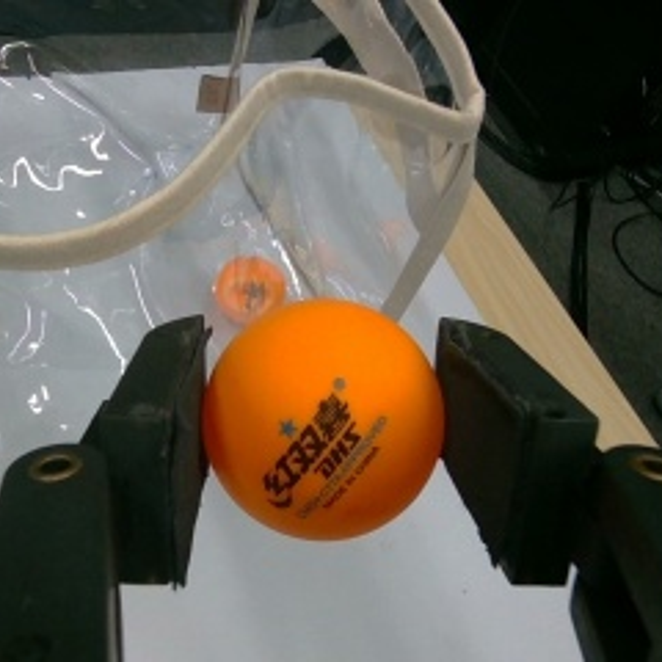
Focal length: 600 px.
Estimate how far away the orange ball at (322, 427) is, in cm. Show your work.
Actual size ≈ 3.6 cm
Opposite edges: (322, 302), (322, 539)
Size in the image = 539 - 302 = 237 px
Depth = focal length * actual size / size in the image = 600 * 3.6 / 237 = 9.1 cm
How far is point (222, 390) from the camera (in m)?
0.09
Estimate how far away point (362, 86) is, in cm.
18.9
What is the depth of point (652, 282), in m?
1.42
